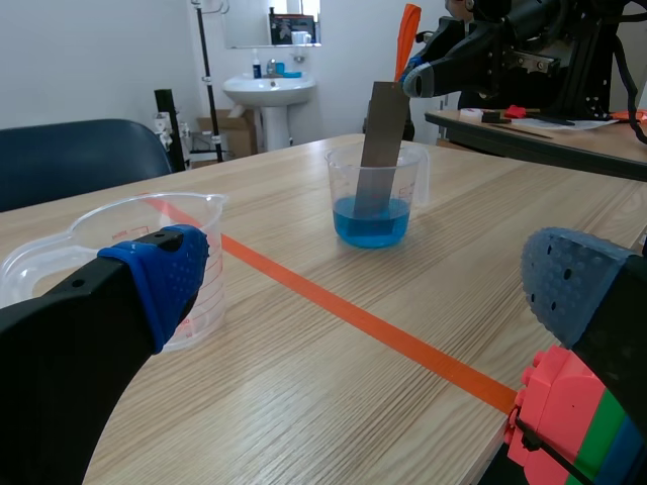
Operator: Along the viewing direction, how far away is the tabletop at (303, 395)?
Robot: 23.2 centimeters
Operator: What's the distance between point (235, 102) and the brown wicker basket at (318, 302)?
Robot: Not in view
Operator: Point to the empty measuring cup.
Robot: (151, 217)
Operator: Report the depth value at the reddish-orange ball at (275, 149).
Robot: Reddish-orange ball not visible
